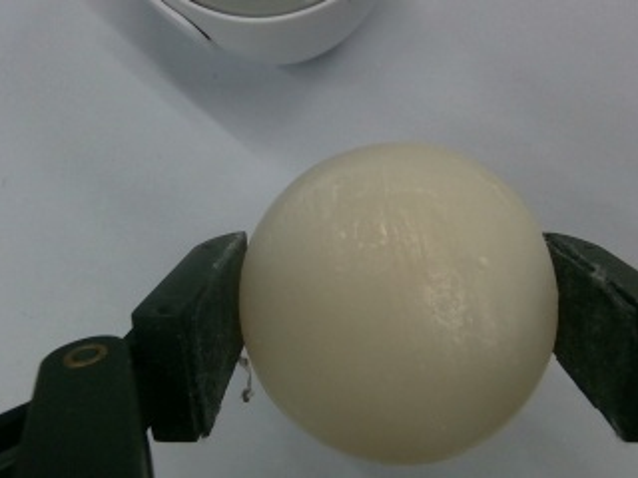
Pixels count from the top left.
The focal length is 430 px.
Point (433, 253) lies at roughly 0.076 m from the camera.
For point (481, 140) versus point (160, 114), closer to the camera is point (481, 140).
Measured from the camera, point (300, 263) is 0.082 m away.
Of point (505, 381) and point (52, 190), the one with the larger depth is point (52, 190).
